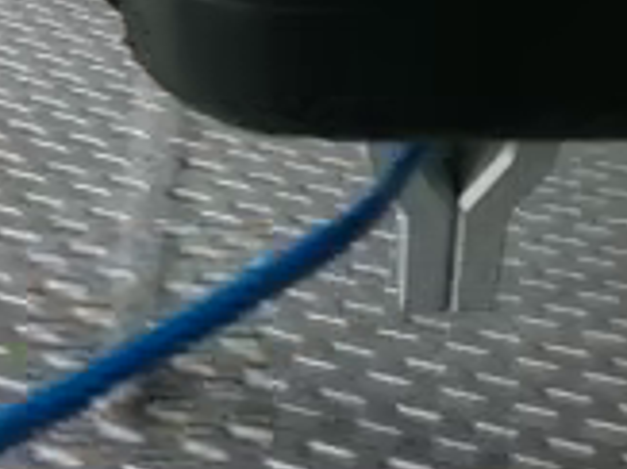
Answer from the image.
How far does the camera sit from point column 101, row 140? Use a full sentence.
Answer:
The estimated depth of point column 101, row 140 from the camera is 38.7 cm.
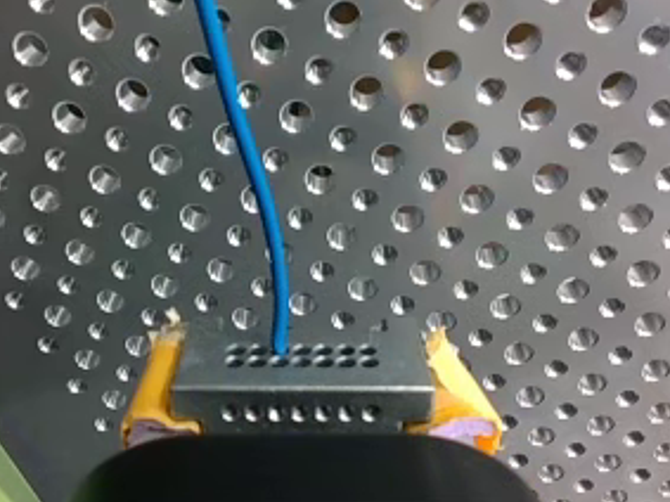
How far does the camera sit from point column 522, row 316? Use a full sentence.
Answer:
The estimated depth of point column 522, row 316 from the camera is 23.0 cm.
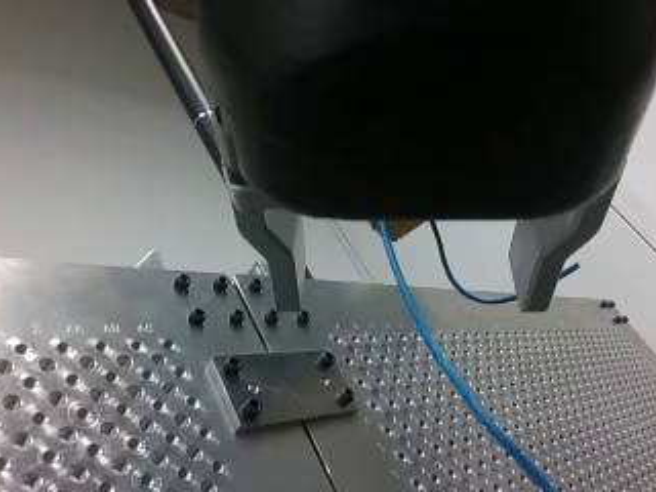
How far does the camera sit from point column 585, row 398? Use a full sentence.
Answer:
The estimated depth of point column 585, row 398 from the camera is 64.8 cm.
